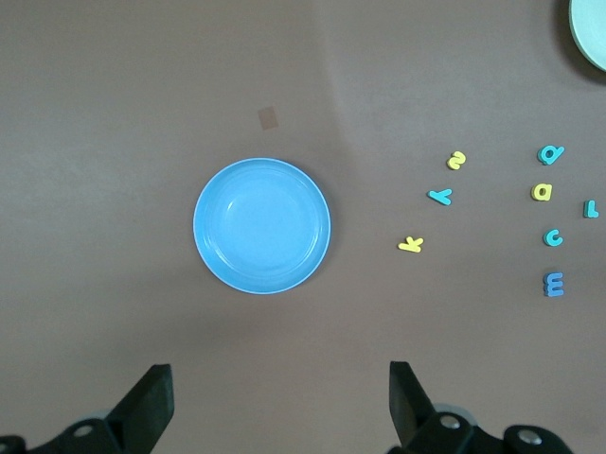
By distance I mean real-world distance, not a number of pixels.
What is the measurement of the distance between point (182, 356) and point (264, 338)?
0.14 metres

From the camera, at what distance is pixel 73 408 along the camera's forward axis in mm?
591

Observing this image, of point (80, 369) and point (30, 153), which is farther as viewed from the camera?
point (80, 369)

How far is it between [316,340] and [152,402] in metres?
0.46

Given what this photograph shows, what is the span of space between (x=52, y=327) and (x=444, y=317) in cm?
61.6

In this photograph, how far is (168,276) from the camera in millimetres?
563

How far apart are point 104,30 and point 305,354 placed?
1.842 ft

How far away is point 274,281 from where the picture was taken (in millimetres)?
551

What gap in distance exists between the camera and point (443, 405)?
1.908 feet

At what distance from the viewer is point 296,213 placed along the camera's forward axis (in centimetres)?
54.5

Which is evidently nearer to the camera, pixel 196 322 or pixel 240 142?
pixel 240 142

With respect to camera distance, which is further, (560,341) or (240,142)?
(560,341)

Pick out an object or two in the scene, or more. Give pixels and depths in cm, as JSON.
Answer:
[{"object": "blue plate", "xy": [263, 224], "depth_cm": 54.8}]

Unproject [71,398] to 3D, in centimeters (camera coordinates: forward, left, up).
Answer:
(58.9, 38.0, -27.2)

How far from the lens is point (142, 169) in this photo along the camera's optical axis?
1.779ft

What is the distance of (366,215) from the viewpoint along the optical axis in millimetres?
550

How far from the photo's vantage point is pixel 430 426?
0.10m

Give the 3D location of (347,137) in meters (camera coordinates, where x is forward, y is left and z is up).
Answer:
(0.536, -0.061, 0.137)
